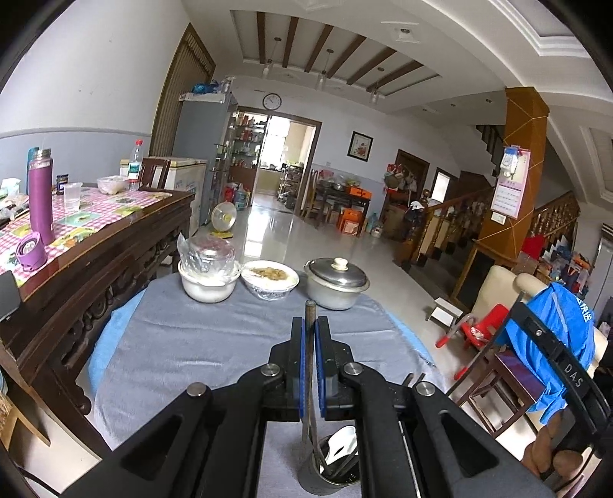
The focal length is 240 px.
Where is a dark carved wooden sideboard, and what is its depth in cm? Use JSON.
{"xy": [122, 251], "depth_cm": 45.1}
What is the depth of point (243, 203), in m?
4.29
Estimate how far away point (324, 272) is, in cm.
71.6
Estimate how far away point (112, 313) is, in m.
0.41
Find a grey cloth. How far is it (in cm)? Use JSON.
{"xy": [177, 341], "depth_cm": 44.6}
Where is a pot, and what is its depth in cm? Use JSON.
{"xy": [335, 282], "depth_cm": 69.2}
